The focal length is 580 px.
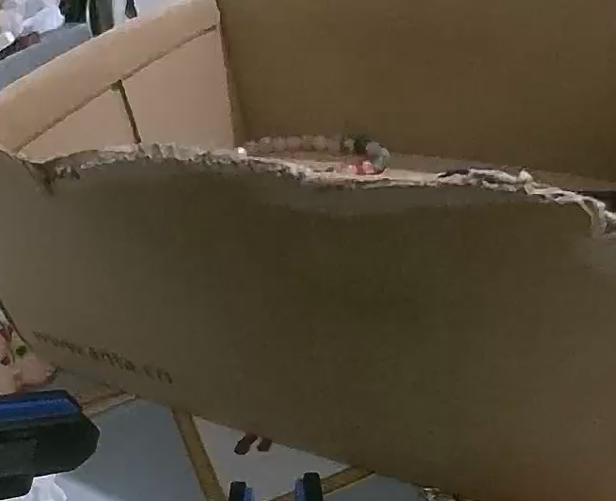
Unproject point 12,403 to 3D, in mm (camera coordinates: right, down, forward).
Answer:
(-77, 37, 132)

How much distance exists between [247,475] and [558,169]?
0.782ft

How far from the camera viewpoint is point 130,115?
0.926 feet

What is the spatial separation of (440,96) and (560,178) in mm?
81

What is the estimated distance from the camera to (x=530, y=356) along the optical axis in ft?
0.381

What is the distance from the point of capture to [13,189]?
0.160 m

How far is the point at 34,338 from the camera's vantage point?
0.744ft

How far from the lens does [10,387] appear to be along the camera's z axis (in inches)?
9.05

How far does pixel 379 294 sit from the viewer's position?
4.90 inches

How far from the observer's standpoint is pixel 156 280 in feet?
0.515

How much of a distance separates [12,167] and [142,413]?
10.7 centimetres

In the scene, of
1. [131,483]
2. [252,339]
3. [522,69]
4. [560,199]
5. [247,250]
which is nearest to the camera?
[560,199]

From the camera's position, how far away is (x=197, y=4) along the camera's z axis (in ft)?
1.055

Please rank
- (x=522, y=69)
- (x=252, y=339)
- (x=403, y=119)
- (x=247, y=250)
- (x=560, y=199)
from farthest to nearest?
(x=403, y=119) > (x=522, y=69) > (x=252, y=339) > (x=247, y=250) > (x=560, y=199)

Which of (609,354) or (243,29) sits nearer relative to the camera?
(609,354)

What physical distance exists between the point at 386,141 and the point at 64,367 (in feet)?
0.739

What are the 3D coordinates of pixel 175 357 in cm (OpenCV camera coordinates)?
(-4.3, 3.4, 18.0)

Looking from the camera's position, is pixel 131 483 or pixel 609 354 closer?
pixel 609 354

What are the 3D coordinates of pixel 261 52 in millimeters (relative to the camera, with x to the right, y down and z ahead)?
(-27, -125, 347)

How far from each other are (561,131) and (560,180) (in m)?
0.027

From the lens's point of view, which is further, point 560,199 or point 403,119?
point 403,119

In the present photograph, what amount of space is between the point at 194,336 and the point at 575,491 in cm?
11.8

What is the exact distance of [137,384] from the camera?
20.7 cm
